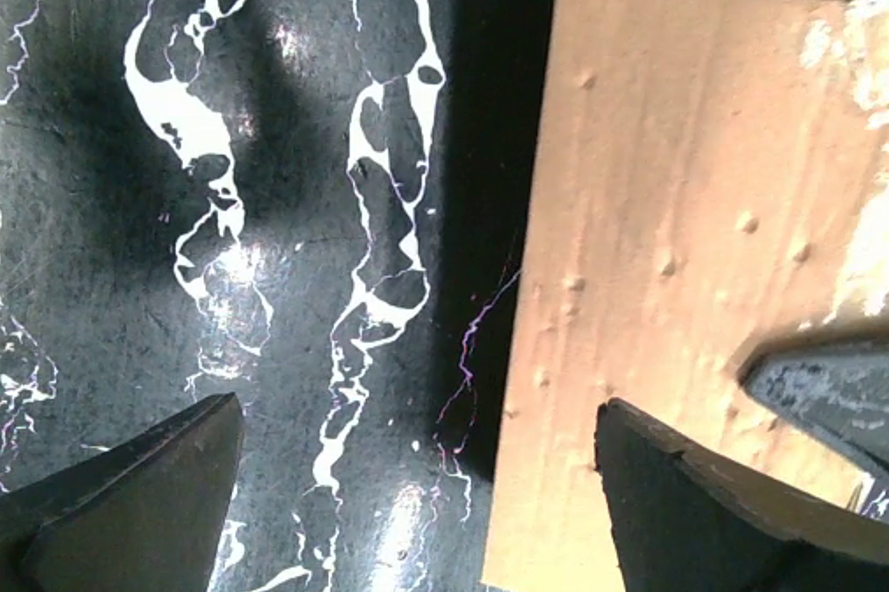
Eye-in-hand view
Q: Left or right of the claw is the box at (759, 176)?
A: right
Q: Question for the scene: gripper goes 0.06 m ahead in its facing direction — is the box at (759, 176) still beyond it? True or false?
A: false
